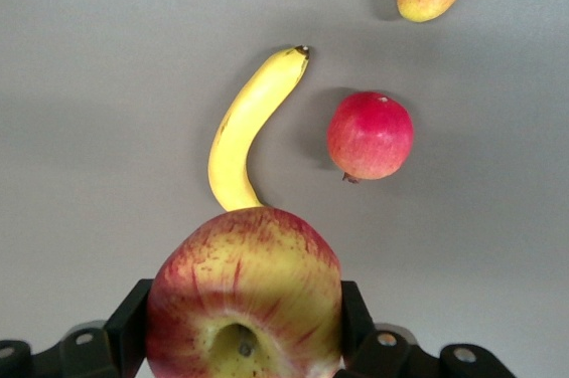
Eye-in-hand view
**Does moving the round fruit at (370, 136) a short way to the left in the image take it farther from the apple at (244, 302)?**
no

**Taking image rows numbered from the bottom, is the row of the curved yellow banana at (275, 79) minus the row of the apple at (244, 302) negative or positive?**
positive

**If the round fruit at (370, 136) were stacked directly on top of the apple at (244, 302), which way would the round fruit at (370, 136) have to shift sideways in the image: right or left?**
left

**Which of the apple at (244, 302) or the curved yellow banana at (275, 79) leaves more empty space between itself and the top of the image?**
the apple

